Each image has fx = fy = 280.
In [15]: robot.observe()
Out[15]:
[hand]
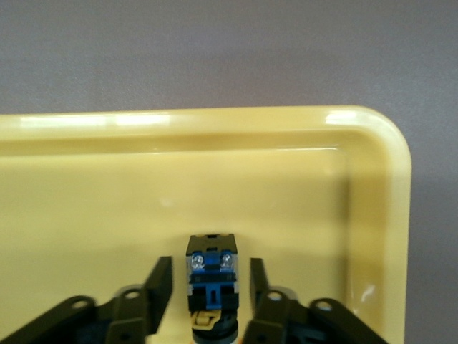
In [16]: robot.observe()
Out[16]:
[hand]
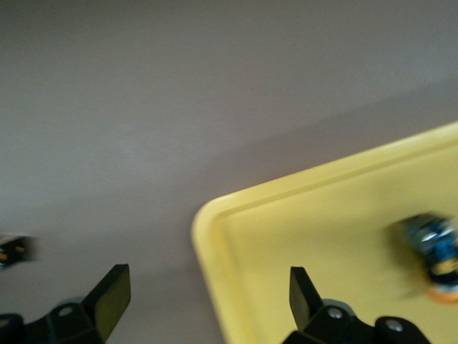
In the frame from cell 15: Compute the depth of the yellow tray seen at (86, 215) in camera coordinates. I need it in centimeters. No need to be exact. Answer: 19 cm
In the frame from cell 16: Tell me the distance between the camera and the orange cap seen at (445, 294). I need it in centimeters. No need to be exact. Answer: 26 cm
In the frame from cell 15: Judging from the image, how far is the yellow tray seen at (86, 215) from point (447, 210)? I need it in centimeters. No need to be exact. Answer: 25 cm
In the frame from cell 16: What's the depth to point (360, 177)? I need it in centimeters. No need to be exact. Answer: 28 cm
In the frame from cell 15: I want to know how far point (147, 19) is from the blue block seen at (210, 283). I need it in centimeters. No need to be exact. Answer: 17 cm
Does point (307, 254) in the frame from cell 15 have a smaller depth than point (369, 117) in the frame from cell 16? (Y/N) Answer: Y
